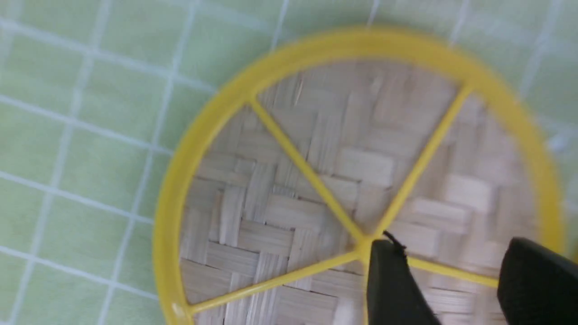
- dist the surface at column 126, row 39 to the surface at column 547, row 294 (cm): 23.9
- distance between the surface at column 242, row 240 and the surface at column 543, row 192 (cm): 17.7
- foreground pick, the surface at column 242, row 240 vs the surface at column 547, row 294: surface at column 547, row 294
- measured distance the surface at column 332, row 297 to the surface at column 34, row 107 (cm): 20.5
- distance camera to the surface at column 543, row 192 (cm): 24.0
